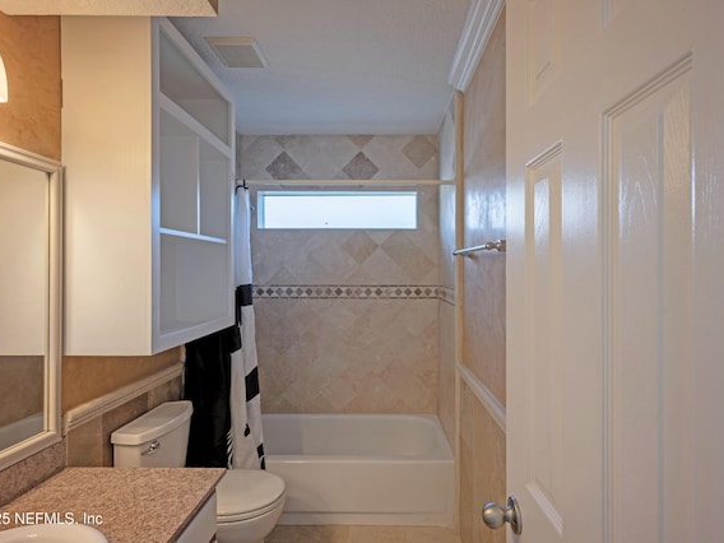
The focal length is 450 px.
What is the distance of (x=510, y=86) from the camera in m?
0.95

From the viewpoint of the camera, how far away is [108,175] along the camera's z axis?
4.91 feet

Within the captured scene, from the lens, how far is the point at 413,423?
3.19 meters

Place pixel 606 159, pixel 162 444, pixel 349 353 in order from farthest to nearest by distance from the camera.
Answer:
pixel 349 353
pixel 162 444
pixel 606 159

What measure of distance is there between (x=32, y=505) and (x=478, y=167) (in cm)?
196

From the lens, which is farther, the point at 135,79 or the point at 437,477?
the point at 437,477

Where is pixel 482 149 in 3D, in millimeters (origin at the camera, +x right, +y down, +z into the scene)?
(518, -523, 1902)

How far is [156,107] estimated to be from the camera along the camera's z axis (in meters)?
1.52

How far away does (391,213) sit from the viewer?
3.36 m

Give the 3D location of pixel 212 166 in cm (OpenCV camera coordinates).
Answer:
(-76, -53, 228)

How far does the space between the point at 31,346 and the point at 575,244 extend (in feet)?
4.99

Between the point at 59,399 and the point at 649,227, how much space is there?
167 cm

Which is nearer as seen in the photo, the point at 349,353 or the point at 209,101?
the point at 209,101

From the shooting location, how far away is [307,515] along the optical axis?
258cm

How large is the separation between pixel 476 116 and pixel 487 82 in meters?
0.26

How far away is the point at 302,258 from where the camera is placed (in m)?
3.28

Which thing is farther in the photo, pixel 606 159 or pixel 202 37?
pixel 202 37

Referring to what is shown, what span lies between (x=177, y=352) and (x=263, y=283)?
1121 mm

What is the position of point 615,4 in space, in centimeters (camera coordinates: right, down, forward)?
(31, -32, 53)

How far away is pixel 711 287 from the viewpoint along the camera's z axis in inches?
14.5

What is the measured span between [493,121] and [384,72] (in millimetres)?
791

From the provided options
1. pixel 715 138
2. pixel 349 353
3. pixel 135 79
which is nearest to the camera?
pixel 715 138

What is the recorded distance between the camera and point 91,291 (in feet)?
4.89
